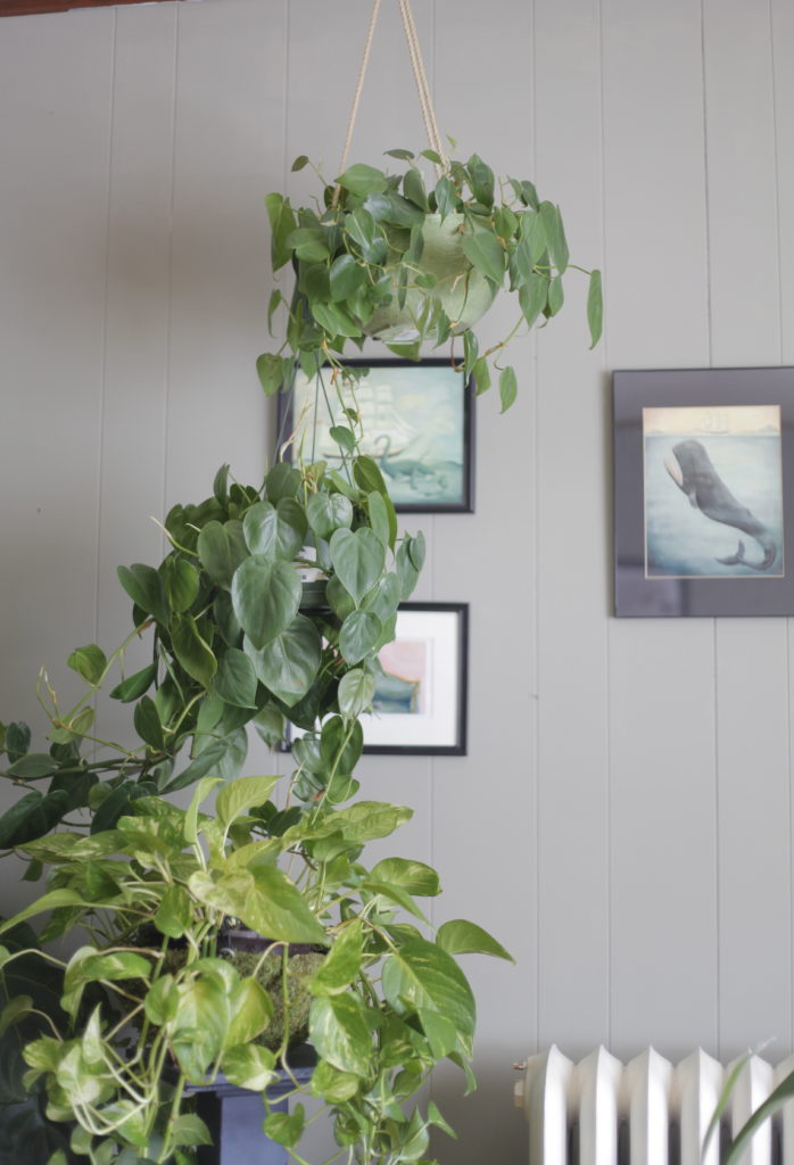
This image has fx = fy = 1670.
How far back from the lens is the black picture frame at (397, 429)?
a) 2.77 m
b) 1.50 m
a

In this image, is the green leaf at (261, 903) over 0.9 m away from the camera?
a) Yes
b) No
a

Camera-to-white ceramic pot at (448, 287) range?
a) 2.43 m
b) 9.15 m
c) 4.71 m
a

